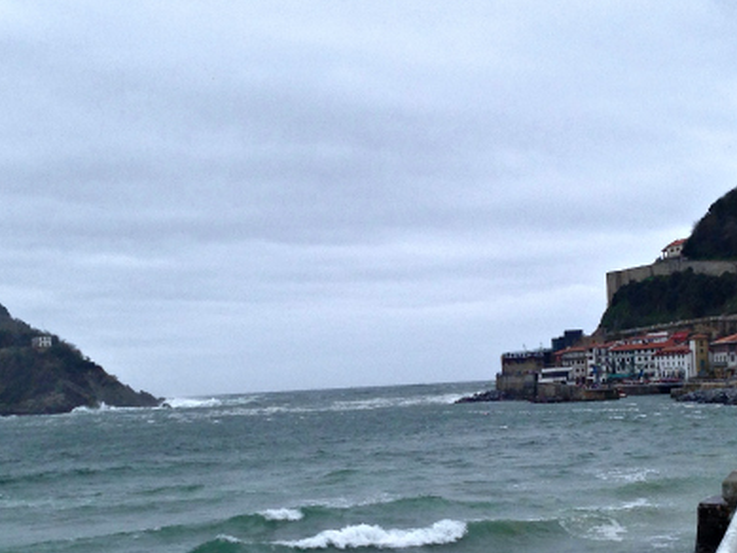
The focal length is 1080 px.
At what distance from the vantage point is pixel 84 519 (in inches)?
1160

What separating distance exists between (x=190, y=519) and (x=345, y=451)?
89.7 ft

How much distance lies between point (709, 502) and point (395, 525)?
1660cm

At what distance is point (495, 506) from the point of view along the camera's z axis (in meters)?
25.7

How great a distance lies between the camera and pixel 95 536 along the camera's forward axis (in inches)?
991

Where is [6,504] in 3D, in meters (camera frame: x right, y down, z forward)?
(-11.79, 7.53, 35.33)

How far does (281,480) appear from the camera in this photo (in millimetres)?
38873

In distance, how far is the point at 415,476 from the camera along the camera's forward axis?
37313mm

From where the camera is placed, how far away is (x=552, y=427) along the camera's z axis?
73686 millimetres

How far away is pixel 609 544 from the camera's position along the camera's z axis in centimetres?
1835

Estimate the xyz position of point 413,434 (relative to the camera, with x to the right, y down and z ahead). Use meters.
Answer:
(3.04, 10.58, 70.85)

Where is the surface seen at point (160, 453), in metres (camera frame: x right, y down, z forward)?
(-11.50, 9.93, 59.82)

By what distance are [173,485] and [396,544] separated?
20.2 metres

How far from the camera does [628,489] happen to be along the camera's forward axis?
27164mm

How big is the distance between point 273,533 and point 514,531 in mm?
5599

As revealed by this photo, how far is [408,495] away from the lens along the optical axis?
2989 cm
